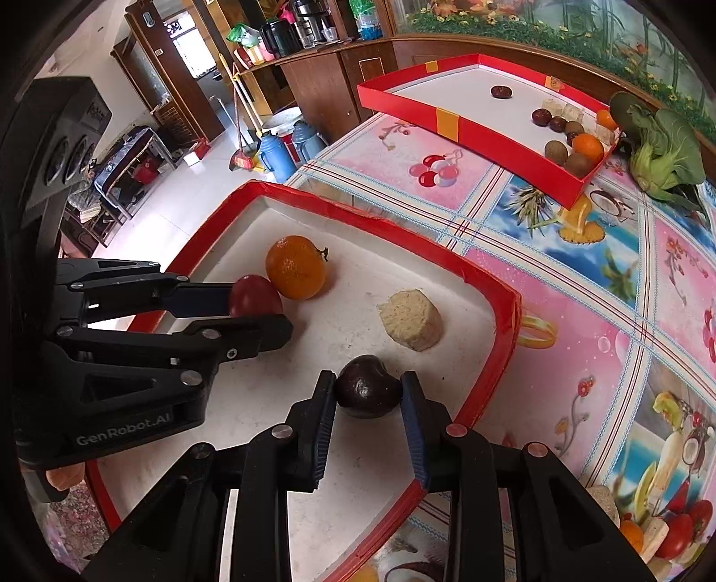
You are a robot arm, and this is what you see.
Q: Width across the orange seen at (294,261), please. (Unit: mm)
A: 33mm
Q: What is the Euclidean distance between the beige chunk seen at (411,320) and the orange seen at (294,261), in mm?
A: 64mm
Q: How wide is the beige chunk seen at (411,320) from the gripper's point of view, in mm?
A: 24mm
